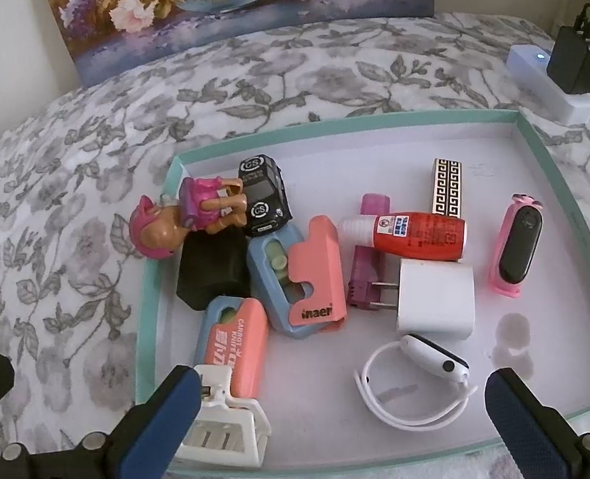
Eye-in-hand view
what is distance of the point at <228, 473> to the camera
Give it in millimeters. 144 mm
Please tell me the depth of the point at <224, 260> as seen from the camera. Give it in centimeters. 20.4 cm
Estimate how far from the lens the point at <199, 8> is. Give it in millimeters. 406 mm
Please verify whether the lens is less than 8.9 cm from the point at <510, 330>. no
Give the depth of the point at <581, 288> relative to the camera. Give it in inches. 6.6 in
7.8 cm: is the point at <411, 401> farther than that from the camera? yes
